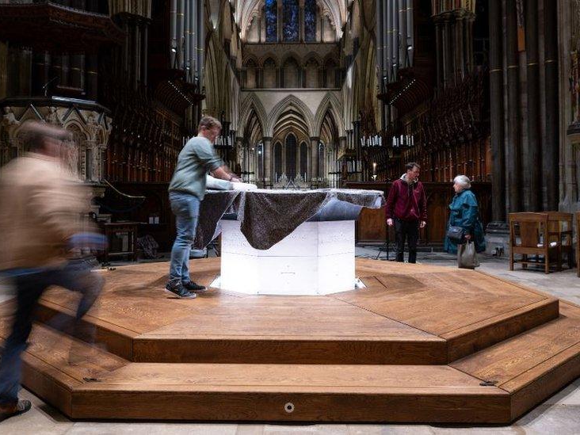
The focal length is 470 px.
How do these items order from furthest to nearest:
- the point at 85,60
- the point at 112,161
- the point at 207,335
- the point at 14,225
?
1. the point at 112,161
2. the point at 85,60
3. the point at 207,335
4. the point at 14,225

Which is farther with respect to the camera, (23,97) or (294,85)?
(294,85)

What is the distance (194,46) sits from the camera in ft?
52.4

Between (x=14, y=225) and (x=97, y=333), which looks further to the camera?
(x=97, y=333)

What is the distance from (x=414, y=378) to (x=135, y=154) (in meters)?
11.6

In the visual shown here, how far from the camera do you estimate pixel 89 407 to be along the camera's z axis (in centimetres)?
216

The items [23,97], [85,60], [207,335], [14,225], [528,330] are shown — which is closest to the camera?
[14,225]

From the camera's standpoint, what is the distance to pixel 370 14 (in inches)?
965

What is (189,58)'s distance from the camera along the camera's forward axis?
15.5 meters

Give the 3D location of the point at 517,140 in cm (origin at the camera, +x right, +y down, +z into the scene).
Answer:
(447, -151, 923)

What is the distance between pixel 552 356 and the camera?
267cm

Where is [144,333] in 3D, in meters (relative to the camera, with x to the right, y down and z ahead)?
(-0.81, 0.65, 2.59)

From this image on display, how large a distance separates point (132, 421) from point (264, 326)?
878 mm

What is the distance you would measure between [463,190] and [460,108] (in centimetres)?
671

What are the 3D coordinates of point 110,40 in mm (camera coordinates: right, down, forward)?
(-3235, -3197, 8336)

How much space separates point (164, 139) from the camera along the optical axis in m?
15.0

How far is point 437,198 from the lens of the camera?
1073 cm

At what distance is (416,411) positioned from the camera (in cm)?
215

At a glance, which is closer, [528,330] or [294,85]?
[528,330]

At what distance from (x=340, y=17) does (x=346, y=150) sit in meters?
11.3

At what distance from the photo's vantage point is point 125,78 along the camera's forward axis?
459 inches

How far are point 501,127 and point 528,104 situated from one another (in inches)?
28.0

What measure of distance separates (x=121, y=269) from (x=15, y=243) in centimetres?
312
